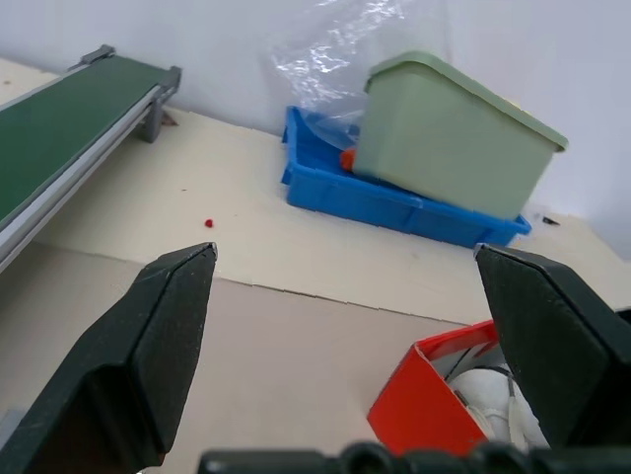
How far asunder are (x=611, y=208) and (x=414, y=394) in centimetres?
83.3

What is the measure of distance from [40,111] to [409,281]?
1.372 feet

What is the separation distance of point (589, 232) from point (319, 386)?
767 millimetres

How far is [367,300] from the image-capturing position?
40.2 cm

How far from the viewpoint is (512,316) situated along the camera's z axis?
3.41 inches

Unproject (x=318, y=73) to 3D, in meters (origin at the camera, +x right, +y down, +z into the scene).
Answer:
(0.007, -0.259, 0.608)

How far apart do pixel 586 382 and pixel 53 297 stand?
32.4 cm

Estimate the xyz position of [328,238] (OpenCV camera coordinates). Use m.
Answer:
(0.017, -0.001, 0.476)

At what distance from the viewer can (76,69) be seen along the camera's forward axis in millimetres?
488

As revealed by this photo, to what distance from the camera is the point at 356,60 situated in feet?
1.990

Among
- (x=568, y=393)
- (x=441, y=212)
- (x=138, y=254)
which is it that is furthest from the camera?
(x=441, y=212)

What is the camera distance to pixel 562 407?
70 mm

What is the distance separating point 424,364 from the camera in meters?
0.239

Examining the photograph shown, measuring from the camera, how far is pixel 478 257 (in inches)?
4.06

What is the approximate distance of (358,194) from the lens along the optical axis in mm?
499

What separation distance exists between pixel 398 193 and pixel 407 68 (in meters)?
0.152

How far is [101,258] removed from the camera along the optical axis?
333 millimetres

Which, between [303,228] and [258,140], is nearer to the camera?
[303,228]

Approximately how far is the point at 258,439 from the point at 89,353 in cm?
21.4

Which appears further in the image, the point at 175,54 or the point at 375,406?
the point at 175,54

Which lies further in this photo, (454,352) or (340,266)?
(340,266)

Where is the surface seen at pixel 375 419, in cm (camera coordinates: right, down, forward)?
(4.3, 12.9, 27.7)

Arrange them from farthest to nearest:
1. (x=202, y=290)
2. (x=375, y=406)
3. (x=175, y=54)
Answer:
(x=175, y=54)
(x=375, y=406)
(x=202, y=290)
